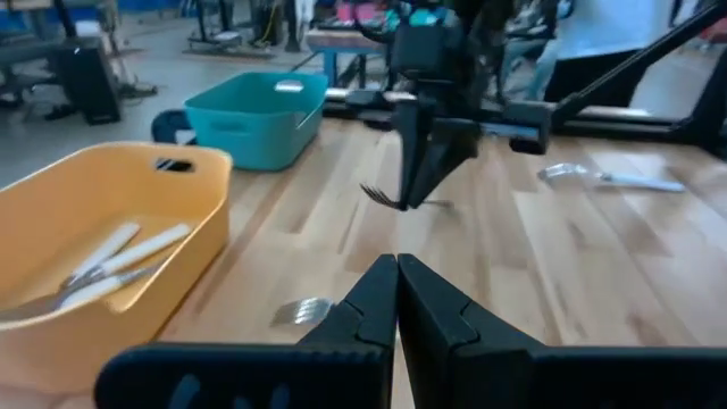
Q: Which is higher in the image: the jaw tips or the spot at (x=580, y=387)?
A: the jaw tips
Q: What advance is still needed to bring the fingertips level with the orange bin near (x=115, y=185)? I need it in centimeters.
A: 24.1 centimeters
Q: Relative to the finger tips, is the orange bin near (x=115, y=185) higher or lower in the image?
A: higher
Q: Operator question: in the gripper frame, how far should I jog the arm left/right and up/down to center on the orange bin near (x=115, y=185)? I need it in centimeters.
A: left 25.4 centimeters / down 4.5 centimeters
